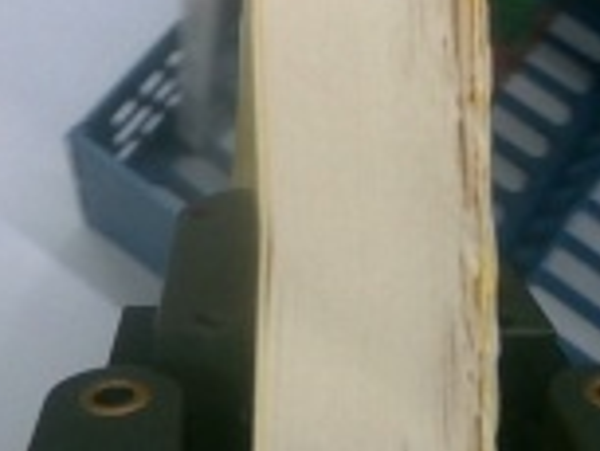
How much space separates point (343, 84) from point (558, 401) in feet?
0.109

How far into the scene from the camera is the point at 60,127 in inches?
15.72

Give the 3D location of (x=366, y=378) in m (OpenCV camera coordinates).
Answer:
(0.005, 0.013, 0.073)

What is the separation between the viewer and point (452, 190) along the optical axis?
7.7 cm

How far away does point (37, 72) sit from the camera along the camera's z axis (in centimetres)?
40.7

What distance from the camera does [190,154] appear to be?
403mm

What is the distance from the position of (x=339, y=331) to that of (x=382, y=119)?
19 mm

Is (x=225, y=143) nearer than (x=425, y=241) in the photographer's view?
No

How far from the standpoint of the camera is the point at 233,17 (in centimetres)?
31.1

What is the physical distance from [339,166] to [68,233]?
326mm

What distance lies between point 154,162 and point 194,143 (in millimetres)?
21

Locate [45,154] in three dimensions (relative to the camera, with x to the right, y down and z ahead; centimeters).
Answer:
(-12.1, -3.3, 39.4)

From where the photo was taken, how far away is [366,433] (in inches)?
2.82

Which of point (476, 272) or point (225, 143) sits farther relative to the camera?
point (225, 143)

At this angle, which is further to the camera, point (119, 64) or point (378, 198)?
point (119, 64)

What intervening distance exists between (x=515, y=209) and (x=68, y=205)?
8.40 inches

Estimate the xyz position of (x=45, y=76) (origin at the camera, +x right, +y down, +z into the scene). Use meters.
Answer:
(-0.125, -0.073, 0.407)

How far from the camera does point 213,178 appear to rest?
1.319 feet

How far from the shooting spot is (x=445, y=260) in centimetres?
7.6

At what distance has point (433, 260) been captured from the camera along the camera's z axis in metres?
0.075

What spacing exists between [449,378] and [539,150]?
378mm
